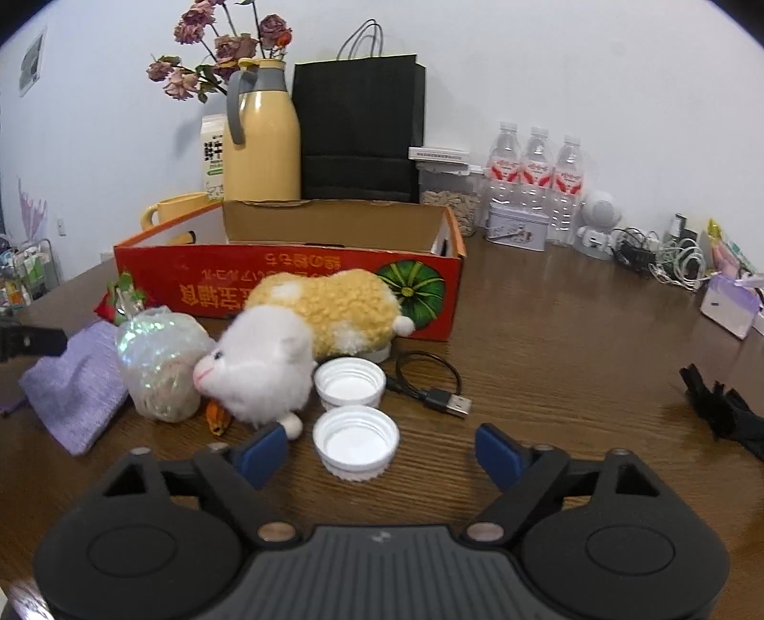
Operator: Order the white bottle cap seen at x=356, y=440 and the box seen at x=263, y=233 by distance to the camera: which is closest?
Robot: The white bottle cap.
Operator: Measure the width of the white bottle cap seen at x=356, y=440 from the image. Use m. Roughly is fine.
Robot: 0.04 meters.
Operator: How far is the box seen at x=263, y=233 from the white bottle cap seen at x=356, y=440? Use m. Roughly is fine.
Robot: 0.41 meters.
